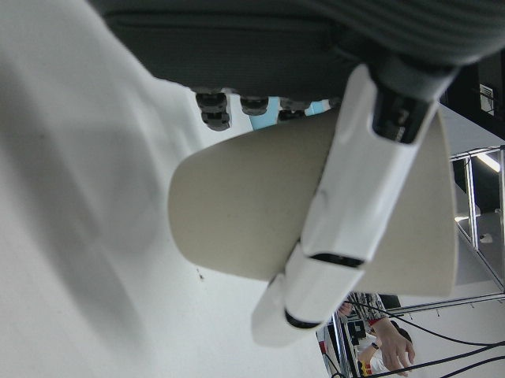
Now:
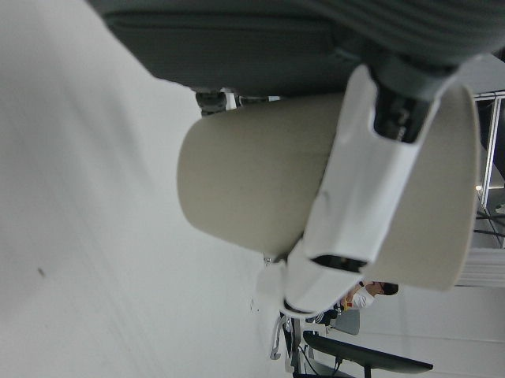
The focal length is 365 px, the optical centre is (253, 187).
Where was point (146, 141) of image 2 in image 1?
out of view
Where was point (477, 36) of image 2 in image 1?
on the gripper
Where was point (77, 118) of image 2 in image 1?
out of view
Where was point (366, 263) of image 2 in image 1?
on the gripper
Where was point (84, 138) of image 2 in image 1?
out of view
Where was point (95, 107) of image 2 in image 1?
out of view
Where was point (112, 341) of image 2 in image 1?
out of view
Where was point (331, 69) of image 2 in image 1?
on the gripper
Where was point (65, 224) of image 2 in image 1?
out of view
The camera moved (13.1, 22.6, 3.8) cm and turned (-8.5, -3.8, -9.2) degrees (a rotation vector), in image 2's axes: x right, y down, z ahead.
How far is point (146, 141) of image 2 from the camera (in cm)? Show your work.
Same point in image 1: out of view, so can't triangulate
Estimated depth: about 35.7 cm
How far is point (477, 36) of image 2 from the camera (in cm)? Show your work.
Same point in image 1: it moves with the camera, so can't triangulate
Estimated depth: about 7.2 cm
